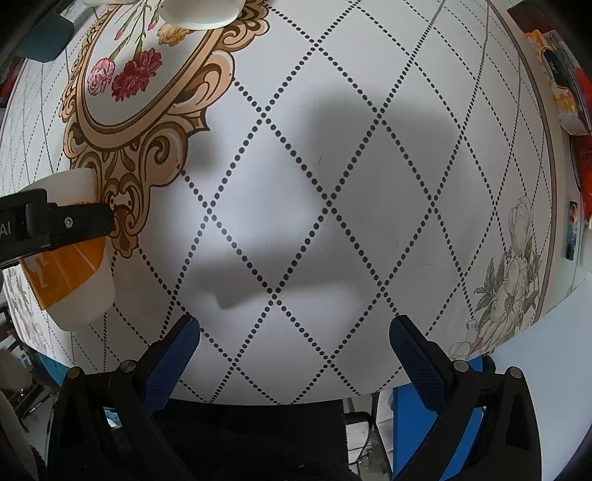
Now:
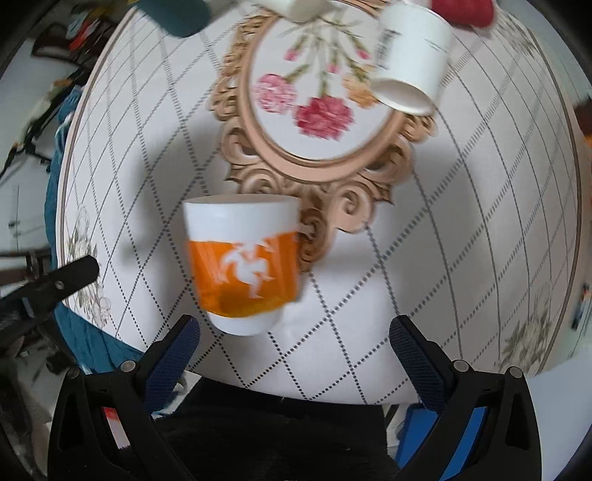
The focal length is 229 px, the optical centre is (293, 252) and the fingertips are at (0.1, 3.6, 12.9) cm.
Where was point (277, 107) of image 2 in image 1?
[101, 86]
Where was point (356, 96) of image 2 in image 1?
[167, 38]
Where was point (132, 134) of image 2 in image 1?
[22, 163]
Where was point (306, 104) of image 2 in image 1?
[123, 71]
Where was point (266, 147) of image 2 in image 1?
[90, 129]
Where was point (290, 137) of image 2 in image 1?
[108, 109]
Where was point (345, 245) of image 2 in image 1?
[166, 203]
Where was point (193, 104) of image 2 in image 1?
[52, 116]
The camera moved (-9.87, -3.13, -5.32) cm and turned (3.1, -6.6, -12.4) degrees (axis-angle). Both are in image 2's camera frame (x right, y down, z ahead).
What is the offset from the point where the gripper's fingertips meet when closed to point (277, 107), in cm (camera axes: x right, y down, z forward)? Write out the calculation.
Same point in image 1: (101, 86)
Lens distortion: too large to triangulate
Depth by eye ≈ 17.0 cm
Right of the camera ≈ -1.4 cm
Down from the camera ≈ -12.7 cm
From the fingertips = (right, down, depth) - fingertips = (-1.4, -12.7, 17.0) - (0.1, 3.6, 12.9) = (-1.5, -16.3, 4.1) cm
Would the fingertips close on that exact spot? no
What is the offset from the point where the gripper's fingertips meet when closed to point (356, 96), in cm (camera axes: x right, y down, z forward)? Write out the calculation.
Same point in image 1: (167, 38)
Lens distortion: too large to triangulate
Depth by eye ≈ 15.9 cm
Right of the camera ≈ 5.4 cm
Down from the camera ≈ -13.5 cm
From the fingertips = (right, down, depth) - fingertips = (5.4, -13.5, 15.9) - (0.1, 3.6, 12.9) = (5.3, -17.1, 3.0) cm
Would the fingertips close on that exact spot? no
